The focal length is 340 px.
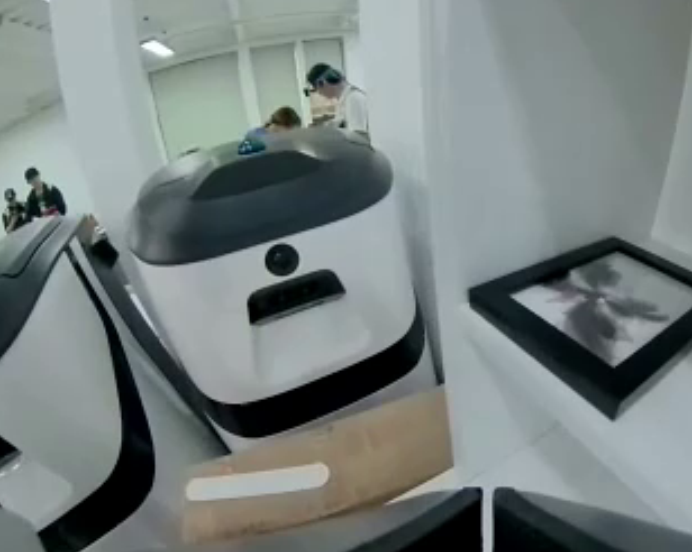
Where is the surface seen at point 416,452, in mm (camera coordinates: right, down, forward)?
(90, 262, 461)

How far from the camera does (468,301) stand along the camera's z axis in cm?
20.2

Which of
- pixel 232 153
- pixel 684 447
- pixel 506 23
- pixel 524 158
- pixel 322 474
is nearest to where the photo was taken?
pixel 684 447

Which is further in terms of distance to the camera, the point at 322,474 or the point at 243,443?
the point at 243,443

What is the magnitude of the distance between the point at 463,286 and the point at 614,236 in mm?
145

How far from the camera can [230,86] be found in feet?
15.236

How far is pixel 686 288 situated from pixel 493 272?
0.138m

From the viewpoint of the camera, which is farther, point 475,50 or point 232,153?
point 232,153

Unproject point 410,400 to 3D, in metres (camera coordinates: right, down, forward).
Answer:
(0.099, 0.211, 0.550)

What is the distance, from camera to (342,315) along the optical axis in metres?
0.650

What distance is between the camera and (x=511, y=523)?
70 mm

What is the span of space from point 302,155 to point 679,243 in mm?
525

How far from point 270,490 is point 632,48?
2.077 feet

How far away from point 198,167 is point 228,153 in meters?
0.051

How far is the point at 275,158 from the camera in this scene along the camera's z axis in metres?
0.550

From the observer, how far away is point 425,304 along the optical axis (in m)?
0.776

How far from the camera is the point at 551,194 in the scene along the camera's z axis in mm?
182

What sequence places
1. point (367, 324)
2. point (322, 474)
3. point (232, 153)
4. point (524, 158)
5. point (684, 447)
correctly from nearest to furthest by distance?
point (684, 447)
point (524, 158)
point (322, 474)
point (232, 153)
point (367, 324)

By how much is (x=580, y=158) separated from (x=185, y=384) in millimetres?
781

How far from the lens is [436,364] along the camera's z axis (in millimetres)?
834

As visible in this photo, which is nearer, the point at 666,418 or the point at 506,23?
the point at 666,418

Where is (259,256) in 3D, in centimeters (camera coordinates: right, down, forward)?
(-13.3, -3.0, 56.2)

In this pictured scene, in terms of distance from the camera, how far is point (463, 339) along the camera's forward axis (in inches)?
8.86
